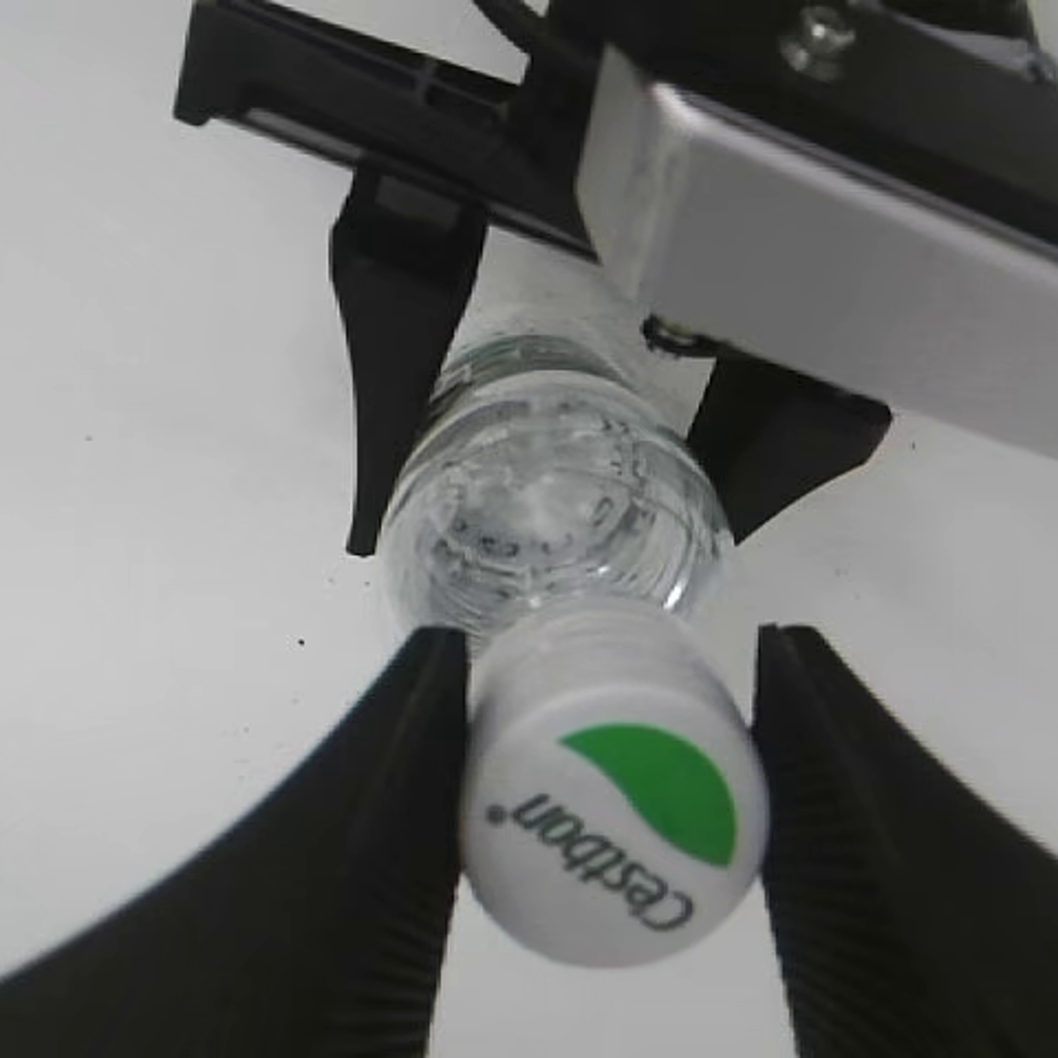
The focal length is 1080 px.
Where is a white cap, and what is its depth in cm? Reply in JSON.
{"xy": [613, 810], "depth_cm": 10.0}
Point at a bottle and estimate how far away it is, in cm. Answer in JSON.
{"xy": [525, 519], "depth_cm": 16.2}
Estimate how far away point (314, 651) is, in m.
0.276
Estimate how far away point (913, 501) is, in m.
0.288
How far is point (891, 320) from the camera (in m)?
0.105
